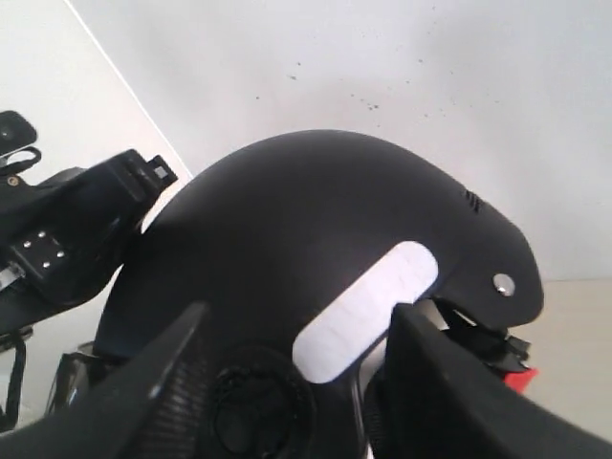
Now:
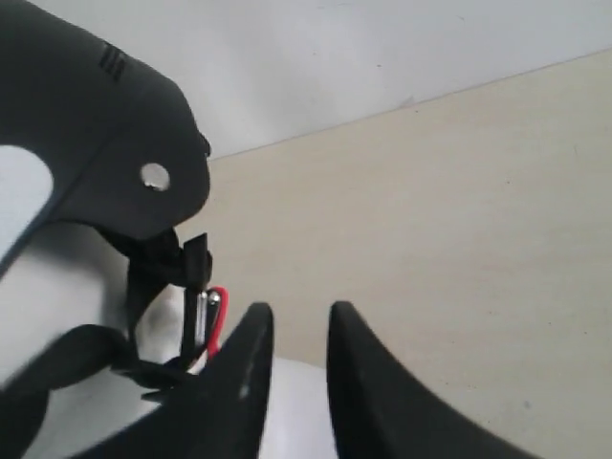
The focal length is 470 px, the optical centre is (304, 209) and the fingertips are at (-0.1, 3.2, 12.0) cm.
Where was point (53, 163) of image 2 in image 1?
[438, 258]
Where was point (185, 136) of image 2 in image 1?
[526, 260]
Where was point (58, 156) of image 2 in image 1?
[441, 254]
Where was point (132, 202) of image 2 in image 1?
[485, 298]
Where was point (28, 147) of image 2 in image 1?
[424, 244]
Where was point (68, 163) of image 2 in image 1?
[447, 260]
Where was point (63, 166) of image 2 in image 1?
[444, 261]
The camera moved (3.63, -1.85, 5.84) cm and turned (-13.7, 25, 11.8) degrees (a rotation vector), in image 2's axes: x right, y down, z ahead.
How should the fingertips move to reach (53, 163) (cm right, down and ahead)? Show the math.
In image 1: (438, 258)
Lens distortion: small
Without the rotation = (438, 258) rotated by (13.7, -25, -11.8) degrees = (225, 137)
Shift in x = 225 − 53 = 172 px
Pixels from centre = 225 − 304 = -79 px
Depth = (focal length × move right − pixels from centre × move ahead) / shift = (470 × 3.63 − (-79) × 5.84) / 172 = (1706.1 − (-461.36)) / 172 = 2167.46 / 172 = 12.6 cm
Right of the camera = (x − centre x) × depth / focal length = (53 − 304) × 12.6 / 470 = -6.7 cm
Down from the camera = (y − centre y) × depth / focal length = (163 − 209) × 12.6 / 470 = -1.2 cm
Offset = (right, down, depth) − fingertips = (-6.7, -1.2, 12.6) − (-0.1, 3.2, 12.0) = (-6.6, -4.4, 0.6) cm
Would closing now pinch that exact spot? no
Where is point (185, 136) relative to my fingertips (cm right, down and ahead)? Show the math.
In image 1: (526, 260)
Lens distortion: small
Without the rotation = (526, 260) rotated by (13.7, -25, -11.8) degrees = (302, 124)
Shift in x = 302 − 185 = 117 px
Pixels from centre = 302 − 304 = -2 px
Depth = (focal length × move right − pixels from centre × move ahead) / shift = (470 × 3.63 − (-2) × 5.84) / 117 = (1706.1 − (-11.68)) / 117 = 1717.78 / 117 = 14.7 cm
Right of the camera = (x − centre x) × depth / focal length = (185 − 304) × 14.7 / 470 = -3.7 cm
Down from the camera = (y − centre y) × depth / focal length = (136 − 209) × 14.7 / 470 = -2.3 cm
Offset = (right, down, depth) − fingertips = (-3.7, -2.3, 14.7) − (-0.1, 3.2, 12.0) = (-3.6, -5.5, 2.7) cm
Would closing now pinch that exact spot? no
